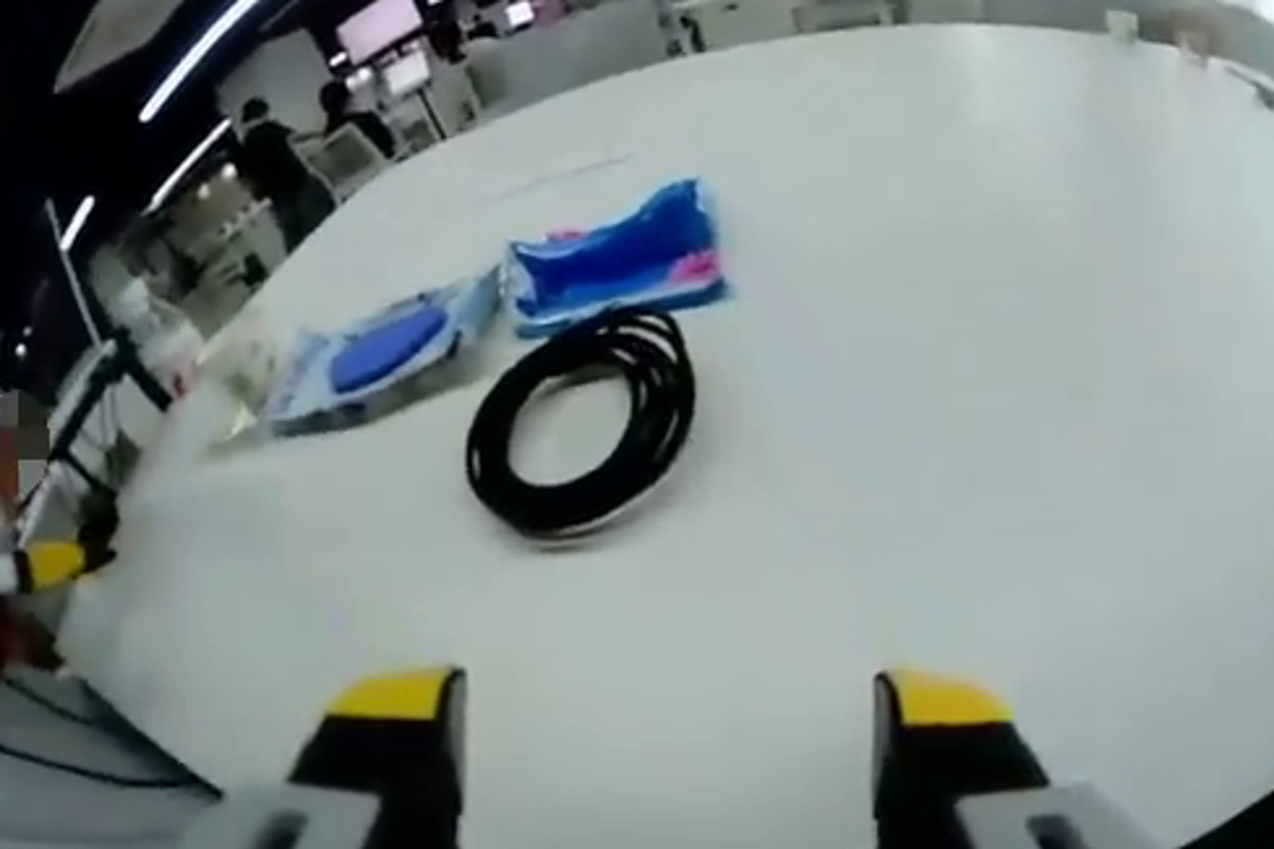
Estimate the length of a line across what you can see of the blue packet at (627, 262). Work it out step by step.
Real size ≈ 13.3 cm
Opposite edges: (505, 303), (716, 233)
Size in the image = √((716 − 505)² + (303 − 233)²) = 222 px
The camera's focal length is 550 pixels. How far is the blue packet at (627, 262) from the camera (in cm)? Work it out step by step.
Distance = focal length × real size / size in the image = 550 × 13.3 / 222 = 33.0 cm
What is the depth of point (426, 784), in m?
0.065
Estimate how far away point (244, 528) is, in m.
0.289
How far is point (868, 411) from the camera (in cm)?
20.4
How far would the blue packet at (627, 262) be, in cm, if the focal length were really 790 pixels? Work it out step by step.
Distance = focal length × real size / size in the image = 790 × 13.3 / 222 = 47.3 cm
